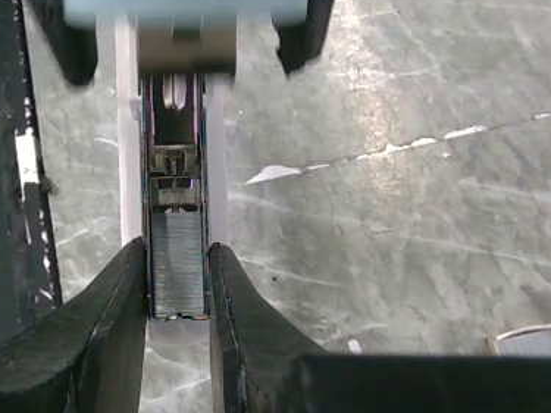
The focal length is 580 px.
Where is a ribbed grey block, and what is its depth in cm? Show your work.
Pixel: (177, 231)
Opposite edges: (178, 213), (178, 313)
Apparent size = 313 − 213 = 100 px
Real size ≈ 2.4 cm
Distance from the camera = focal length × real size ÷ apparent size = 580 × 2.4 ÷ 100 = 13.9 cm
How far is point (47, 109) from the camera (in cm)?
30.6
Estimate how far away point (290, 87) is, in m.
0.282
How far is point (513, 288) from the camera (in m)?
0.248
